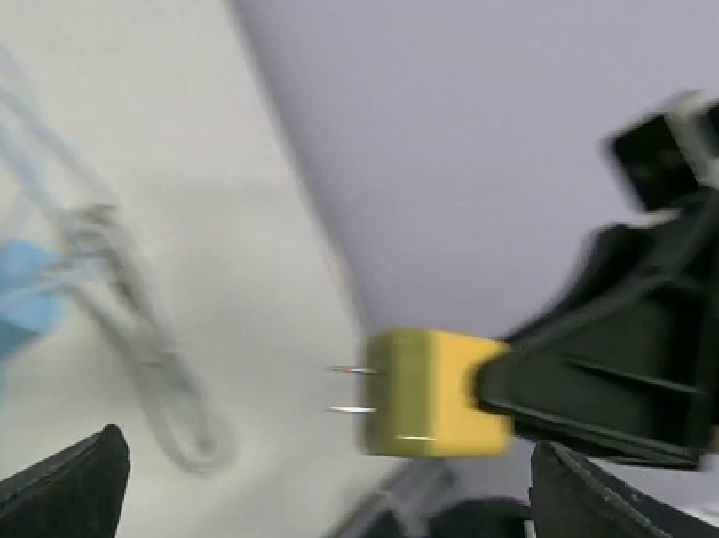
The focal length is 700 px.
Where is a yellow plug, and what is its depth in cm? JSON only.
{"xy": [419, 411], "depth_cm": 21.6}
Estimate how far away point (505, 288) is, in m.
0.758
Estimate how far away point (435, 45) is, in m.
0.728
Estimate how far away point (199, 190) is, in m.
0.592
